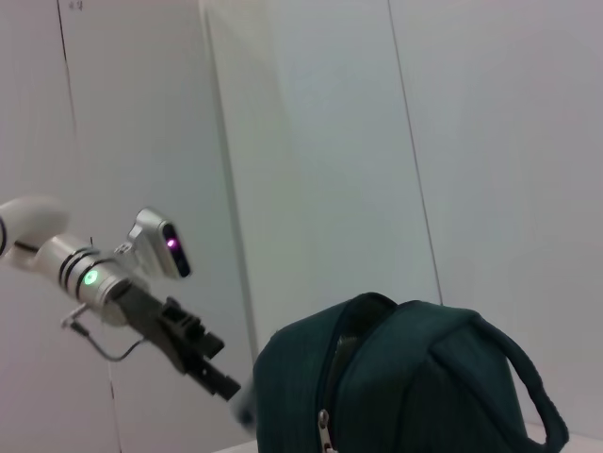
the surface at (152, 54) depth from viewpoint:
160.2 cm
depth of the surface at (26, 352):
142.3 cm
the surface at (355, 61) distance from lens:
92.0 cm
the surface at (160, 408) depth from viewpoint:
149.6 cm
